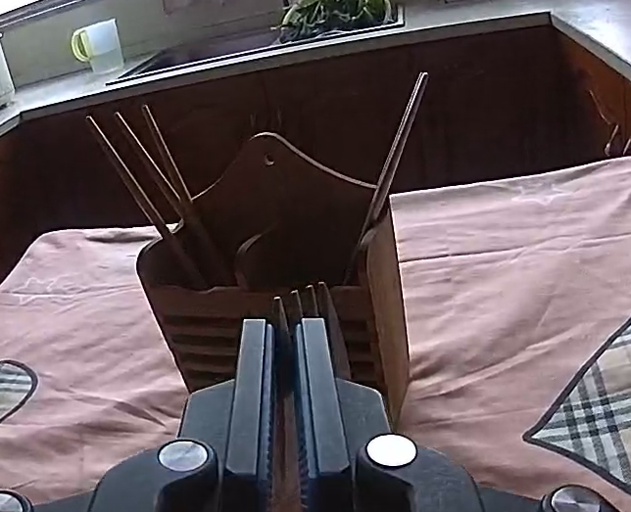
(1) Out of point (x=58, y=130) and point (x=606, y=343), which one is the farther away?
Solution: Point (x=58, y=130)
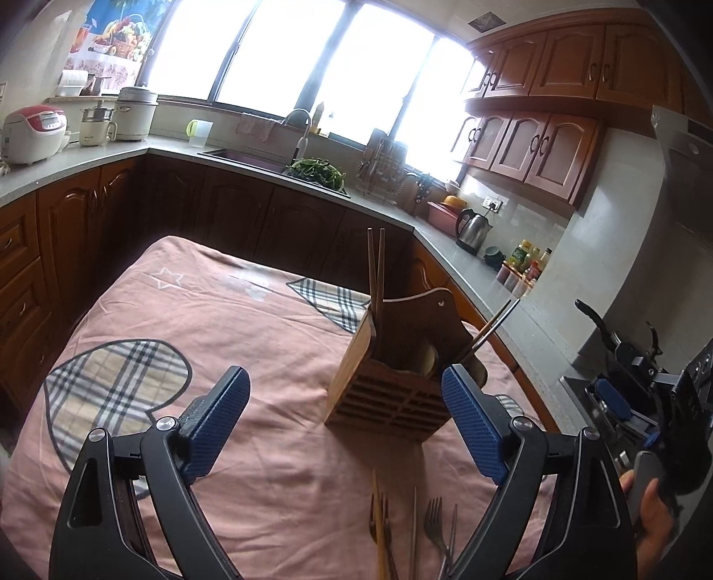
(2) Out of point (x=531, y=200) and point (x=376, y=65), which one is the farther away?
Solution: Point (x=376, y=65)
